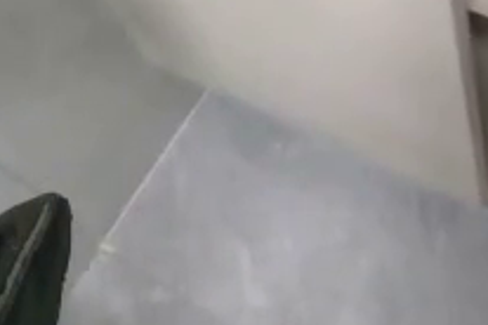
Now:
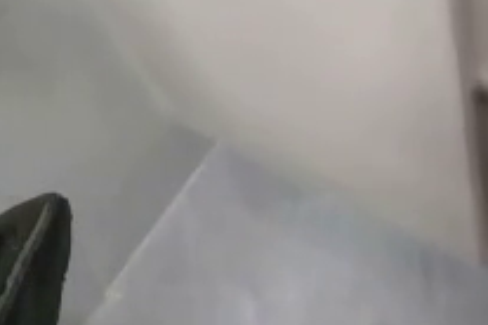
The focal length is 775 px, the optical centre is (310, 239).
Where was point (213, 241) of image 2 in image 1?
[205, 191]
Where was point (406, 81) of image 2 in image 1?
[396, 12]
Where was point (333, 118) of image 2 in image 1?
[322, 57]
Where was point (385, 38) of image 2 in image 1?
out of view
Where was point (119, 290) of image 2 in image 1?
[111, 244]
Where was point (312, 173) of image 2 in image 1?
[303, 117]
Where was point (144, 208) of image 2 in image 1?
[133, 159]
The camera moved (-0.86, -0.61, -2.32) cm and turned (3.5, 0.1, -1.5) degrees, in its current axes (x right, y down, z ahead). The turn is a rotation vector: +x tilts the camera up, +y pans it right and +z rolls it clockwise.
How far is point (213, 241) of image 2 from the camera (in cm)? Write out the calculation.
Match in image 1: (205, 191)
Lens distortion: small
Corrected for the turn = (205, 191) rotated by (-3.5, -0.1, 1.5) degrees = (205, 236)
Shift in x = 205 - 213 = -8 px, too small to triangulate
Depth by eye ≈ 102.5 cm
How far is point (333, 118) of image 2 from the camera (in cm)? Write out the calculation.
Match in image 1: (322, 57)
Lens distortion: small
Corrected for the turn = (322, 57) rotated by (-3.5, -0.1, 1.5) degrees = (325, 107)
Shift in y = 107 - 118 = -11 px
Pixels from centre = 107 - 239 = -132 px
Depth = (focal length × move down - pixels from centre × move ahead) / shift = (775 × (-0.61) - (-132) × (-2.32)) / (-11) = (-472.75 - 306.24) / (-11) = -778.99 / (-11) = 70.8 cm
